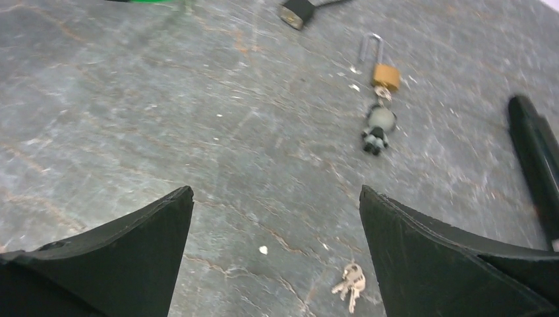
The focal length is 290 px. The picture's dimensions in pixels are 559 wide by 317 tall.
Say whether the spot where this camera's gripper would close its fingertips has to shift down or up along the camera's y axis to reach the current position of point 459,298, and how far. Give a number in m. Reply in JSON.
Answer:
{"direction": "down", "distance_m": 0.016}

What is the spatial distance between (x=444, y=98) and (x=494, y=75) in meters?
0.091

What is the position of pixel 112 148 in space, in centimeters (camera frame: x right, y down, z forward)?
(-15.1, -1.0, 25.8)

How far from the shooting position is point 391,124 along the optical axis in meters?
0.291

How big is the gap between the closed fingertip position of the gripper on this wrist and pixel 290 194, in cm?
11.7

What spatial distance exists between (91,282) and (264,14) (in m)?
0.344

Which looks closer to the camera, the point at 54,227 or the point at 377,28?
the point at 54,227

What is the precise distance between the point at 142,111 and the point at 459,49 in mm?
394

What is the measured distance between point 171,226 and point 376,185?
0.703ft

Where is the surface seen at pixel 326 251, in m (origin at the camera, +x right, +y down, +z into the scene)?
(0.043, 0.081, 0.250)

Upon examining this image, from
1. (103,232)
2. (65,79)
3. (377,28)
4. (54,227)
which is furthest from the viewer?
(377,28)

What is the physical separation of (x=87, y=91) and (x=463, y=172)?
1.284 feet

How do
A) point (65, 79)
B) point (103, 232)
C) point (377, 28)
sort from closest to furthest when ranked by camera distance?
point (103, 232)
point (65, 79)
point (377, 28)

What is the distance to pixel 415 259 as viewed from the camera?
0.292 feet

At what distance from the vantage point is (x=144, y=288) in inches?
3.78

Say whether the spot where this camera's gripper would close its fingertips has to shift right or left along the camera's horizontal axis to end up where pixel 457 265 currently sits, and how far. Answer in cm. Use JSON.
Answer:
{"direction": "right", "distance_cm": 4.5}

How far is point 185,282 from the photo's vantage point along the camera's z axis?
22.6 centimetres

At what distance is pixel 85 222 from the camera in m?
0.232

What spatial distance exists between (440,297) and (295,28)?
330mm

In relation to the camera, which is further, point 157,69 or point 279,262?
point 157,69

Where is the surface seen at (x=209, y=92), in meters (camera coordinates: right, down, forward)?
(-0.070, -0.069, 0.293)

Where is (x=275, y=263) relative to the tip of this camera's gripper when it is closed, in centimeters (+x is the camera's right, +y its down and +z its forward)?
(-0.1, 7.1, 9.1)

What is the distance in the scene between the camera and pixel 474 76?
1.164ft

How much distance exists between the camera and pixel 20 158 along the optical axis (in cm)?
24.3

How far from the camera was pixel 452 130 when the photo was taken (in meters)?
0.319

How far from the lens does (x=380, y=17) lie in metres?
0.370

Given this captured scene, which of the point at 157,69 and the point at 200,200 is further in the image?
the point at 157,69
